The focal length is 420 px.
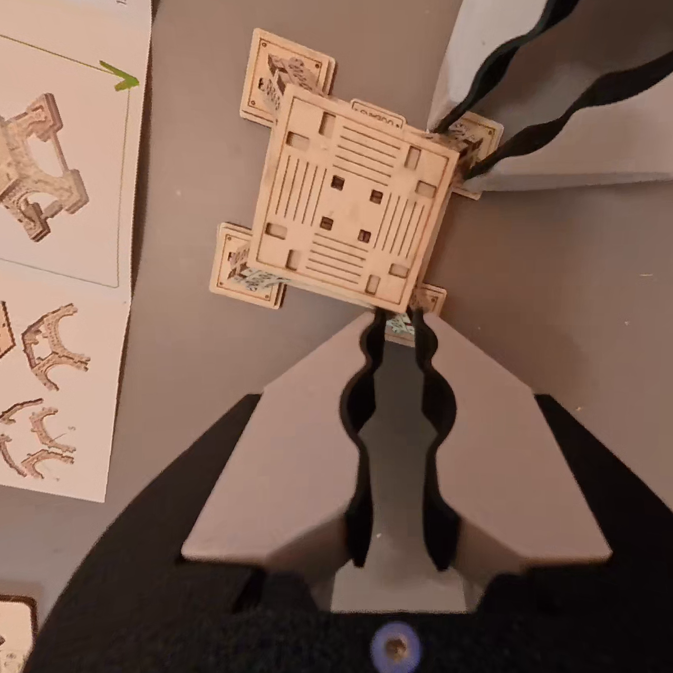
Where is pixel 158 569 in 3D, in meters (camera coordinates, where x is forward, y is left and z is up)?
(0.065, 0.025, -0.034)

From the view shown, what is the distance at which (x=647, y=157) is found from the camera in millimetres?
86

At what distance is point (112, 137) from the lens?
15.2 centimetres

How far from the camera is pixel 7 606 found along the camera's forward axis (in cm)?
21.0

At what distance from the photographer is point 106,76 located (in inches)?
5.83

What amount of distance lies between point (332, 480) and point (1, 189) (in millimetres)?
147

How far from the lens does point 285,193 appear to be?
4.69 inches

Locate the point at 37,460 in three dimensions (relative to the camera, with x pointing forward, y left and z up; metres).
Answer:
(0.191, 0.118, -0.052)

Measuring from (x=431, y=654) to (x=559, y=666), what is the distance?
0.048 ft

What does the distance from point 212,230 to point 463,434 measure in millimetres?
119

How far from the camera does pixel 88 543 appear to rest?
202 mm

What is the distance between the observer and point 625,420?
173 mm

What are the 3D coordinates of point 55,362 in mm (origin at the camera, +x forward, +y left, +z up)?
(177, 102, -11)

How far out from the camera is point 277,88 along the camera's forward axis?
13.6 centimetres

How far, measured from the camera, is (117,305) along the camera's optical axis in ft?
0.557

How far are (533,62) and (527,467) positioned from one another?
137 millimetres
